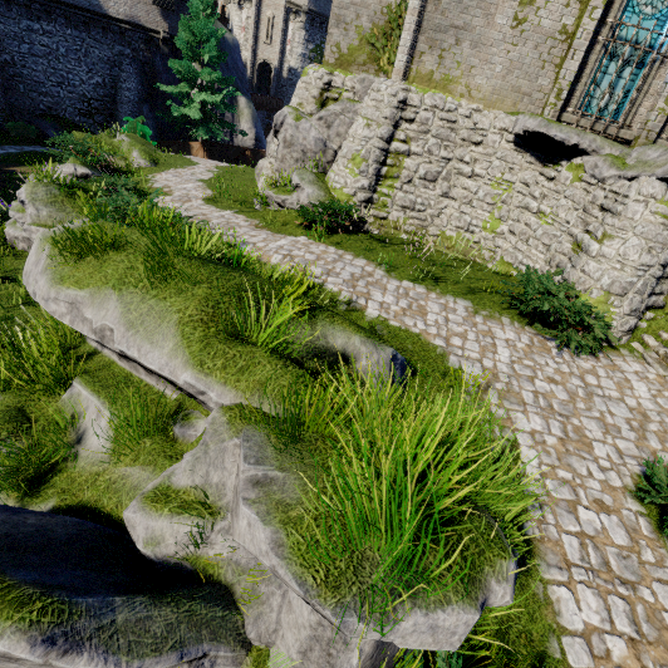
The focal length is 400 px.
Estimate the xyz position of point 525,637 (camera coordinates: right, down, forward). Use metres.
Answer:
(1.81, 2.87, 3.59)

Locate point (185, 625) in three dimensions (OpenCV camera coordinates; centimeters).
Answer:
(-104, 207, 285)

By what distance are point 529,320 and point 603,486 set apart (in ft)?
15.0

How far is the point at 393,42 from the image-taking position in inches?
587

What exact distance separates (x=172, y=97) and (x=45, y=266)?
1160 inches

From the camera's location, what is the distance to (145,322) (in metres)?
4.85

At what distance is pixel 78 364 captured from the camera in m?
6.88

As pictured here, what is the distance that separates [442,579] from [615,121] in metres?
14.8

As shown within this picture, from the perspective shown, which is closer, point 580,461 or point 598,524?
point 598,524

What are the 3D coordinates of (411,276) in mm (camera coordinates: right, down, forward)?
(1994, -1443, 10162)

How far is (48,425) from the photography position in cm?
574

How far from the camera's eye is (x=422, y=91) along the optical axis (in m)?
12.7

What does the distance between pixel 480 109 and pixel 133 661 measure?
14844mm

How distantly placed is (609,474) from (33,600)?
21.7ft

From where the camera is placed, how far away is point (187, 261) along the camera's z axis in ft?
16.5

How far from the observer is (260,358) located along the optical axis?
14.1 ft

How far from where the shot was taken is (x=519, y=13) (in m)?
11.6

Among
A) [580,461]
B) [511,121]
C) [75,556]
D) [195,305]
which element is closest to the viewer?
[75,556]

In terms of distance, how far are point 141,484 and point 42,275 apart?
12.7 feet

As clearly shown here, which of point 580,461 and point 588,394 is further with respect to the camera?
point 588,394

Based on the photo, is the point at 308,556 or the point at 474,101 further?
the point at 474,101

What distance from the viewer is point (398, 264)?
10.8 m

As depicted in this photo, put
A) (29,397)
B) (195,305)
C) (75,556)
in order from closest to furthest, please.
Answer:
(75,556) → (195,305) → (29,397)
